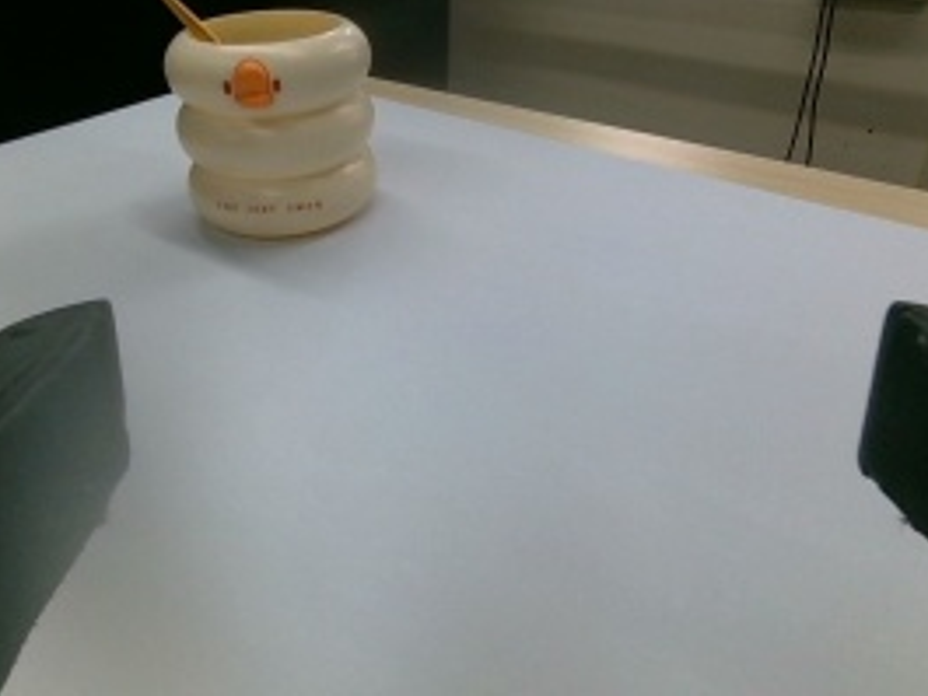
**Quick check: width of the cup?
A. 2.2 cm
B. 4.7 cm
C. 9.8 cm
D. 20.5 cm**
C. 9.8 cm

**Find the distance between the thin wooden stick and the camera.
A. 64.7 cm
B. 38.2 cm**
B. 38.2 cm

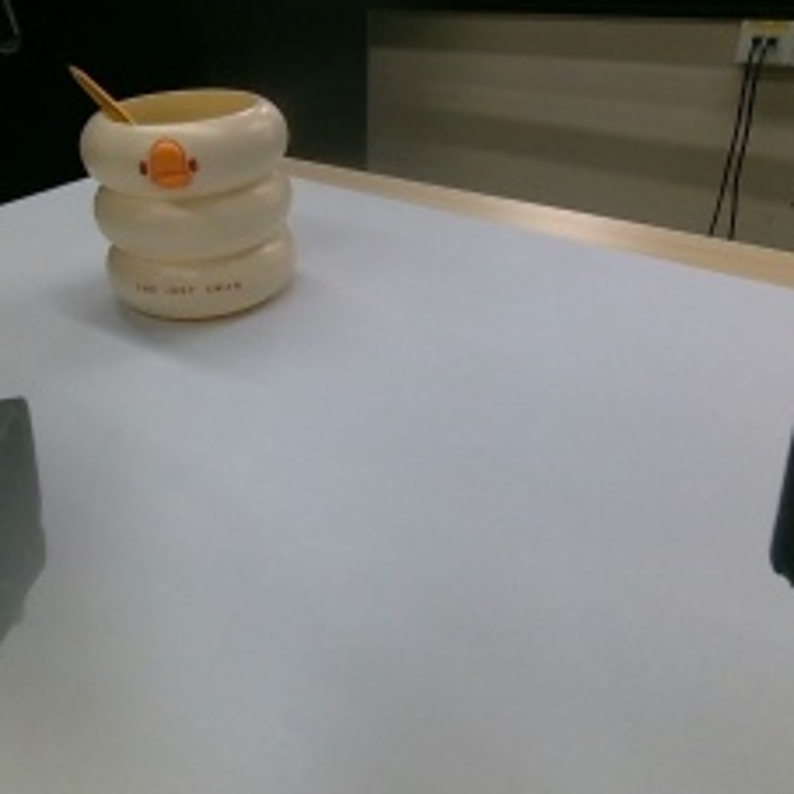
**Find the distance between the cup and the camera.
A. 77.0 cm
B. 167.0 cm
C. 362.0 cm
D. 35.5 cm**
D. 35.5 cm

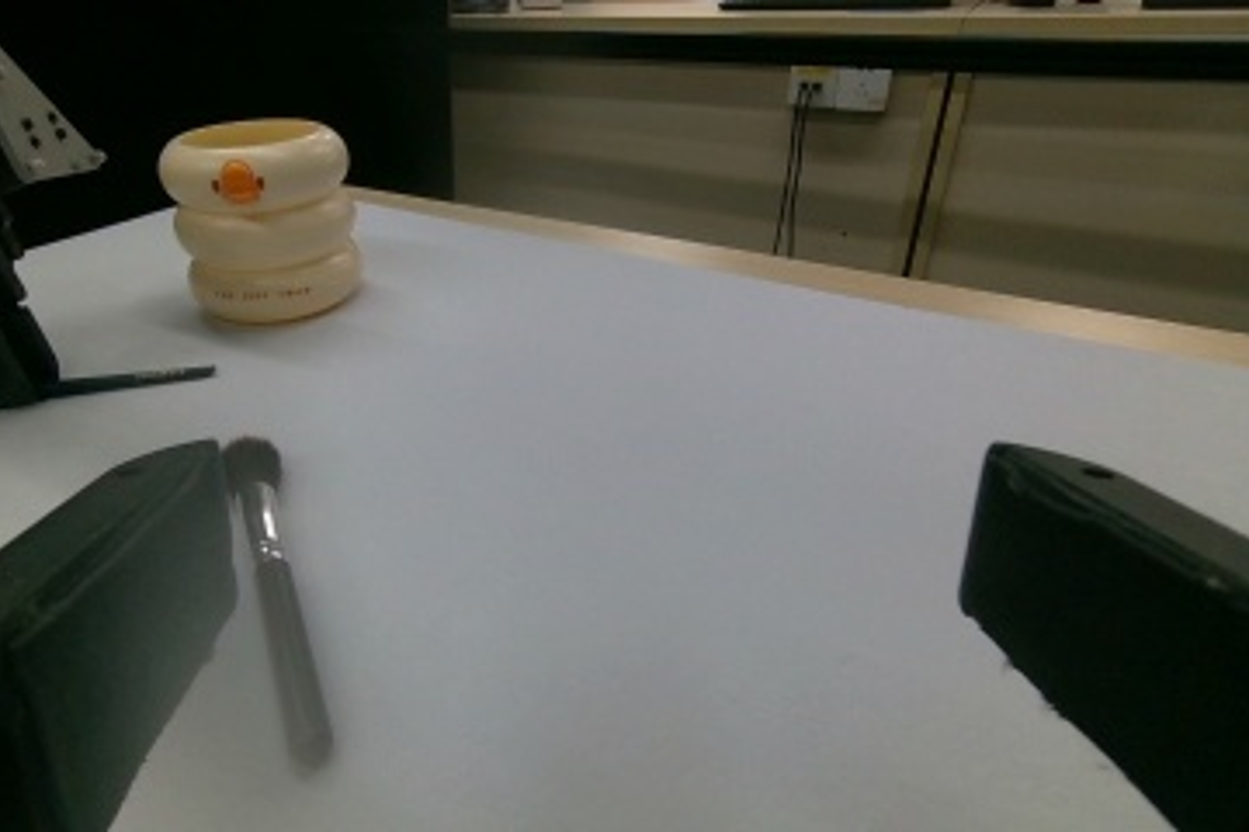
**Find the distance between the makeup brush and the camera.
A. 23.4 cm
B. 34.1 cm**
A. 23.4 cm

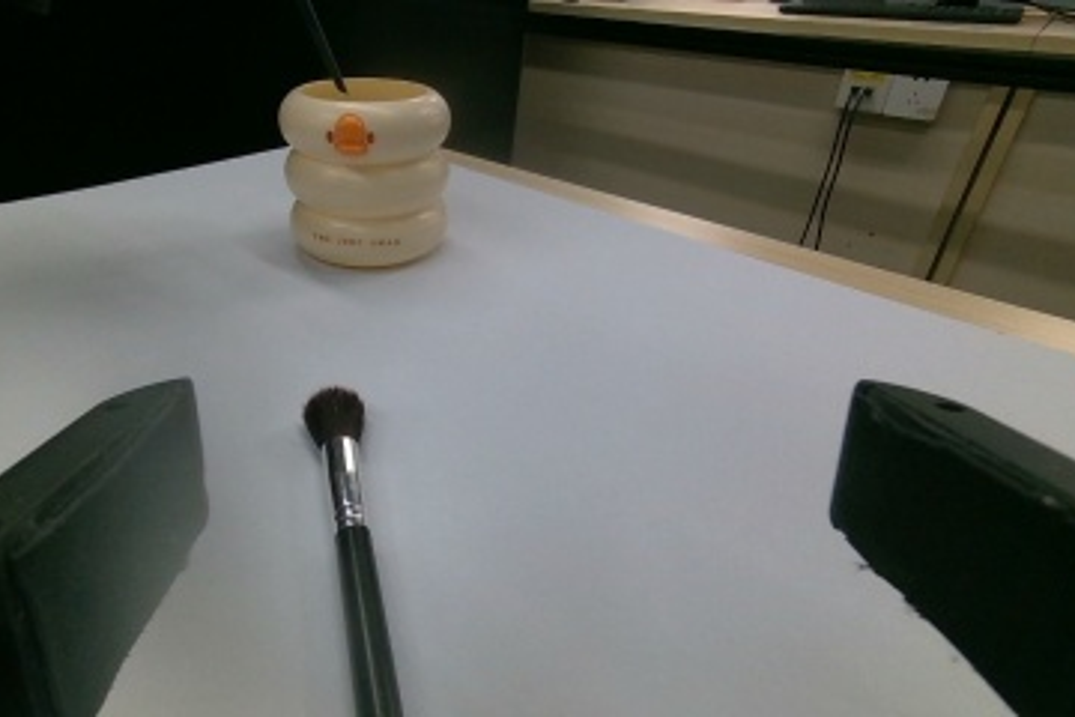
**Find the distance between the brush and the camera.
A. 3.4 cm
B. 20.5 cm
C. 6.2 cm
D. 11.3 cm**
B. 20.5 cm

